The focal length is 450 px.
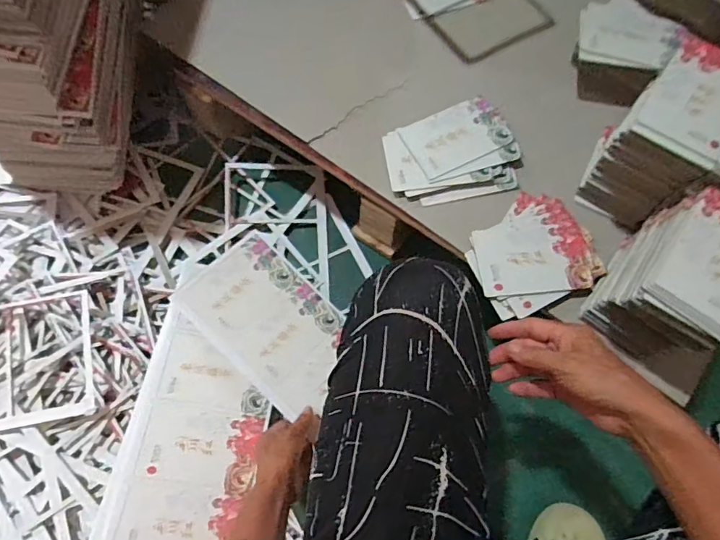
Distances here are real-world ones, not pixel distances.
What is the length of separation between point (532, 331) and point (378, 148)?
343mm

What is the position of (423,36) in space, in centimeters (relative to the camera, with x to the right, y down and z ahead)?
(9.7, -35.2, 71.2)

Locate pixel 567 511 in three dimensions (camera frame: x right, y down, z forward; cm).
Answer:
(26.7, 31.0, 56.5)

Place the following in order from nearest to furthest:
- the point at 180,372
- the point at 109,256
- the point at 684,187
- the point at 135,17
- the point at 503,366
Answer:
the point at 503,366 < the point at 684,187 < the point at 180,372 < the point at 109,256 < the point at 135,17

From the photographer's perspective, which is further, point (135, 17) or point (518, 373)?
point (135, 17)

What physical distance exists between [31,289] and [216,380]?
11.43 inches

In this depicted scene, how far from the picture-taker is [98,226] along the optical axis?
0.73 m

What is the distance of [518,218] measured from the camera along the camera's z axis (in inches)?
23.29

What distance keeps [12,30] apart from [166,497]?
0.55 m

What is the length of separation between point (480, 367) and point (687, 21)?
0.60 m

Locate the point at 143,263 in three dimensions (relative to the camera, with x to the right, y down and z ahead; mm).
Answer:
(-336, -8, 711)

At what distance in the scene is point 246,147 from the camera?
806 millimetres

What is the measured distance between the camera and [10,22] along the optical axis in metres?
0.50

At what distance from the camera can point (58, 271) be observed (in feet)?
2.18

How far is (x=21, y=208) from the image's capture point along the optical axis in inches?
28.85

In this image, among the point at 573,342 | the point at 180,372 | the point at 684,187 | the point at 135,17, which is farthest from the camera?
the point at 135,17

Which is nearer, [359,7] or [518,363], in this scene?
[518,363]

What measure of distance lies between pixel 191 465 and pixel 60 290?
315 millimetres

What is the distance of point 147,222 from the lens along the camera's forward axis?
0.74m

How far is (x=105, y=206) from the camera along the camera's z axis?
0.76 metres

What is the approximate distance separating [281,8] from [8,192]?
0.53m

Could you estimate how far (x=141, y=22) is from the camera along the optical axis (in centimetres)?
80.9

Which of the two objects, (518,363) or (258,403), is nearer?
(518,363)
